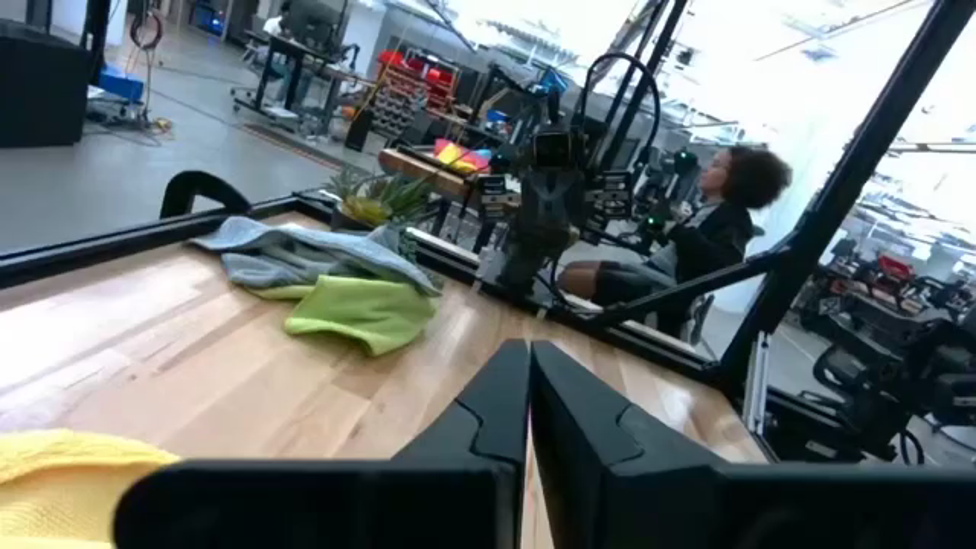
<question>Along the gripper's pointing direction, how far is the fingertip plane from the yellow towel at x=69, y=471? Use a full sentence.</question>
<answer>In the gripper's forward direction, the gap from the tips to the yellow towel at x=69, y=471 measures 8.9 centimeters.</answer>
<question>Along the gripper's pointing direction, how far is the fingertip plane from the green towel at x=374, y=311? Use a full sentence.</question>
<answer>In the gripper's forward direction, the gap from the tips to the green towel at x=374, y=311 measures 36.6 centimeters.</answer>
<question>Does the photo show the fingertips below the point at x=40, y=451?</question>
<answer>No.</answer>
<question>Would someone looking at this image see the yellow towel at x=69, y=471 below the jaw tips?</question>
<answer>Yes.</answer>
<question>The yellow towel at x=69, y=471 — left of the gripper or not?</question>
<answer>Yes</answer>
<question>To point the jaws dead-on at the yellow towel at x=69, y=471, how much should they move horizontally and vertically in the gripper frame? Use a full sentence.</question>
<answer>To center the yellow towel at x=69, y=471 on the tool axis, the gripper moves 21.0 centimeters to the left and 11.0 centimeters down.</answer>
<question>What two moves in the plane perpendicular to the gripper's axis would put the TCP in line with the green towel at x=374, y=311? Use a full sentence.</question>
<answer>To center the green towel at x=374, y=311 on the tool axis, the gripper moves 13.1 centimeters to the left and 14.9 centimeters down.</answer>
